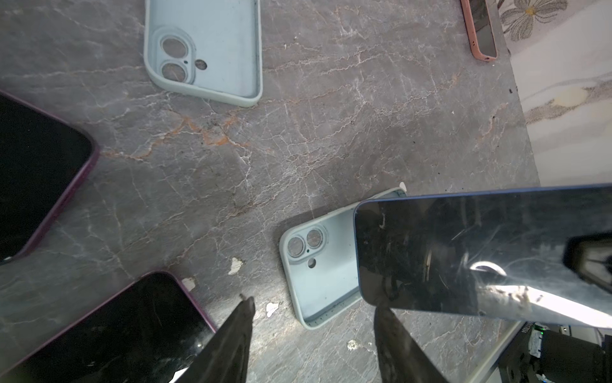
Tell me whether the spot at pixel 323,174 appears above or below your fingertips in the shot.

above

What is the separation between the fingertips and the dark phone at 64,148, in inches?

5.9

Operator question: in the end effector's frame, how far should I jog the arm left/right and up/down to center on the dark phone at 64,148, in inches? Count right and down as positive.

(-5.1, -2.2)

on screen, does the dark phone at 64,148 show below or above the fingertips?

above

